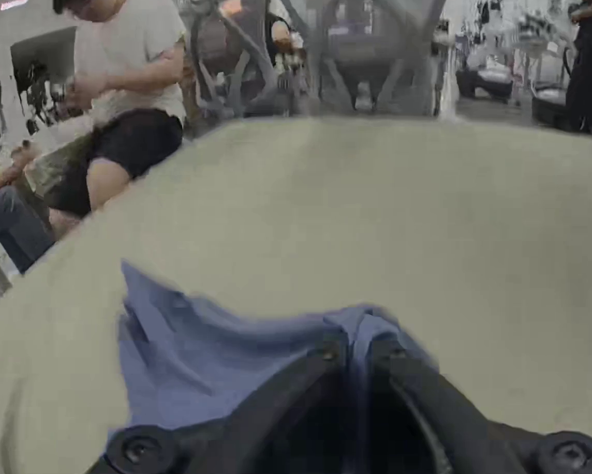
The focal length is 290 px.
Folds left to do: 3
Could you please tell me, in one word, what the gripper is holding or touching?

Cloth

the depth at the shirt at 202,355? Measure in centimeters. A rough figure will do. Leave out the unit.

28

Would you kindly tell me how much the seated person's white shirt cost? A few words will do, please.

Can't tell from the photo.

Is pixel 204,167 more in the foreground than pixel 582,55? (yes/no)

yes

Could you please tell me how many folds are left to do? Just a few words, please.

3 folds left

what is distance of pixel 334,361 to the camera
Measure in centimeters. A rough figure will do. Leave out the unit.

9

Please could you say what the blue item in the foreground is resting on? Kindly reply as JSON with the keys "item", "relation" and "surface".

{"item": "blue cloth", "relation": "on", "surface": "pale tabletop"}

